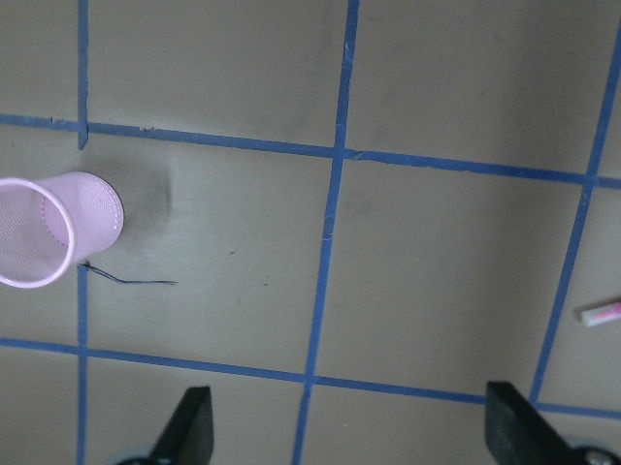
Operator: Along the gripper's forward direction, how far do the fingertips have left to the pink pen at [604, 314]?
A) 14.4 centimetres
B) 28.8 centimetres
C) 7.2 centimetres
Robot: B) 28.8 centimetres
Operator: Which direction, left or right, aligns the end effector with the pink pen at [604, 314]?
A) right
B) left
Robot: A) right
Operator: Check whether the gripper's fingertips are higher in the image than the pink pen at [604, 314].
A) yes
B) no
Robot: B) no
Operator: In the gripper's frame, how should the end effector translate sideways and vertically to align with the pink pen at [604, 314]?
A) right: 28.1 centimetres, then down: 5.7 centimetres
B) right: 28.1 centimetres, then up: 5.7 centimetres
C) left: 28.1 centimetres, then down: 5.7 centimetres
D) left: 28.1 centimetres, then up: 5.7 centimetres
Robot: A) right: 28.1 centimetres, then down: 5.7 centimetres
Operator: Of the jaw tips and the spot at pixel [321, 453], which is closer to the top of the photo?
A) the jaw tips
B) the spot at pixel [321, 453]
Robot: A) the jaw tips
